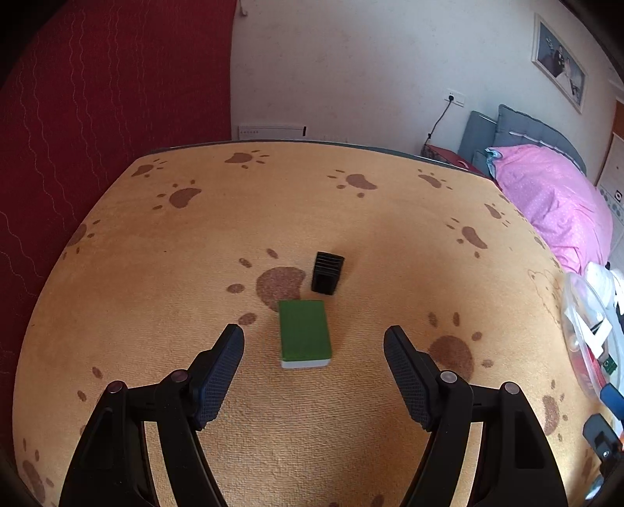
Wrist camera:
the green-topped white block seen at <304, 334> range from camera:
0.134 meters.
